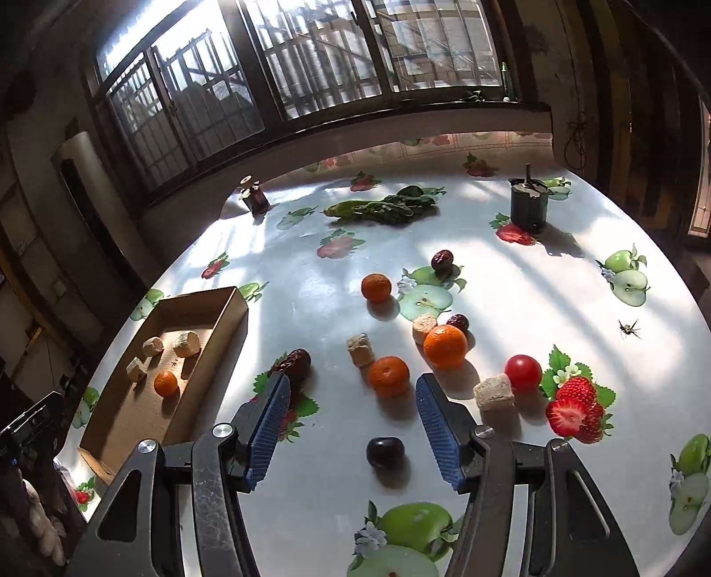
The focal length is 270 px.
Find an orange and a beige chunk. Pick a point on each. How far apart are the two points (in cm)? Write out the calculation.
Orange: at (445, 345), depth ≈ 20.1 cm
Beige chunk: at (492, 393), depth ≈ 16.4 cm
Difference in the image plane ≈ 3.9 cm
Depth difference = 20.1 - 16.4 = 3.7 cm
Distance = sqrt(difference in the image plane^2 + depth difference^2) = sqrt(3.9^2 + 3.7^2) = 5.4 cm
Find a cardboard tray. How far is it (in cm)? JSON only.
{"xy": [129, 413], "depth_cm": 26.6}
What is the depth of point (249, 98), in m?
1.10
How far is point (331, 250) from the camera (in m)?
0.40
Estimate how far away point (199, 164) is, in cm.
139.5
